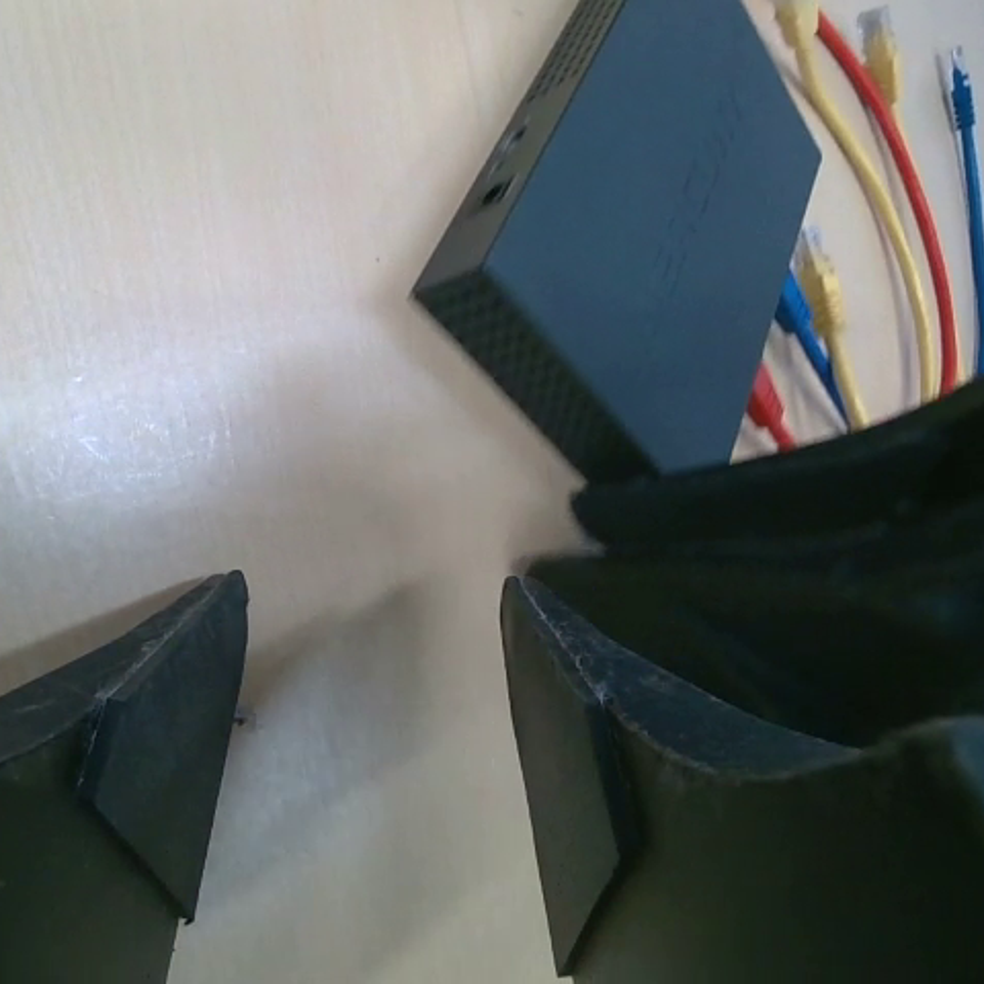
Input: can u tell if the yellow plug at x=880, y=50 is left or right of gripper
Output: right
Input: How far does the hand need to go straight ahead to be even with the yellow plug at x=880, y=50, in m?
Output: 0.324
